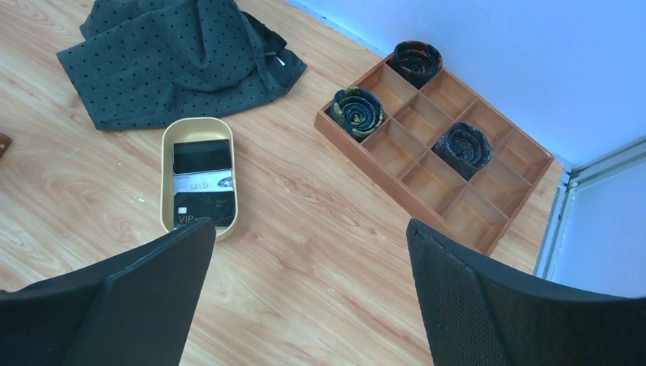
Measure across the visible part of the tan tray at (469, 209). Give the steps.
Real size ~ 34.4 cm
Edge pixels: (355, 82), (516, 213)
Size in the image = sqrt((516 - 355)**2 + (213 - 82)**2) = 208 px
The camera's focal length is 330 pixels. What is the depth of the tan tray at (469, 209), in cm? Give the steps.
Distance from the camera = focal length * real size / size in the image = 330 * 34.4 / 208 = 54.6 cm
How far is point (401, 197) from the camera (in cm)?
53.2
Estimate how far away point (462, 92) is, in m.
0.62
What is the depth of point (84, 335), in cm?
6.9
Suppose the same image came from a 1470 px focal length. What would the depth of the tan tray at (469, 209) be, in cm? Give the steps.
Distance from the camera = focal length * real size / size in the image = 1470 * 34.4 / 208 = 243.1 cm
